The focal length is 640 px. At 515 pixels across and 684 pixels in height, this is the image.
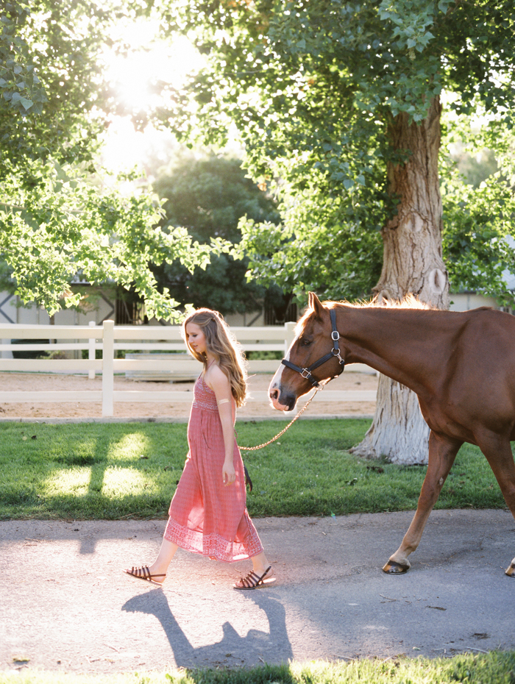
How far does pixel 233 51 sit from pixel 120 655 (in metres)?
6.96

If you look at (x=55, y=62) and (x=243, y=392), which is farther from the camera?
(x=55, y=62)

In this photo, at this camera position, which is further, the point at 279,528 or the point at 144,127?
the point at 144,127

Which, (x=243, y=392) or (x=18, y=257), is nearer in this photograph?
(x=243, y=392)

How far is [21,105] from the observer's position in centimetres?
622

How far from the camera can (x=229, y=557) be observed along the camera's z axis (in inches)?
154

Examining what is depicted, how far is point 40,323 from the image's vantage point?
25.1 meters

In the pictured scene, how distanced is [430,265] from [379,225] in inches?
36.6

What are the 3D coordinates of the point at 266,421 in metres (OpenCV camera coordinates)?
(0.15, 1.26, 10.10)

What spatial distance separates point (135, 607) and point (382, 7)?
524cm

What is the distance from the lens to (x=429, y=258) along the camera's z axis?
24.1 ft

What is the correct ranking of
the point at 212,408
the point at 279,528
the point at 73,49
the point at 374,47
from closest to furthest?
the point at 212,408 → the point at 279,528 → the point at 374,47 → the point at 73,49

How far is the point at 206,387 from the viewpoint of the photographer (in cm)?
405

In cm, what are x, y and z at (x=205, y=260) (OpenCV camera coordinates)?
(-85, -133, 1049)

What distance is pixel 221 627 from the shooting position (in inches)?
134

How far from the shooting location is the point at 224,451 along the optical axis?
13.3ft

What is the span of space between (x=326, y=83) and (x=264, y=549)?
5.77 metres

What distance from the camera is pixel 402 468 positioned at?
7.12m

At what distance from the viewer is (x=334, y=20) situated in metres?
6.36

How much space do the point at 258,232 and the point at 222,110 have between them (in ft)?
7.41

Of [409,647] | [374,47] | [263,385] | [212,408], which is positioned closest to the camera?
[409,647]

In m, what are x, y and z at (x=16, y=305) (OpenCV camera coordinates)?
(-8.65, -1.31, 22.97)

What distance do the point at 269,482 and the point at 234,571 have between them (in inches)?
80.4
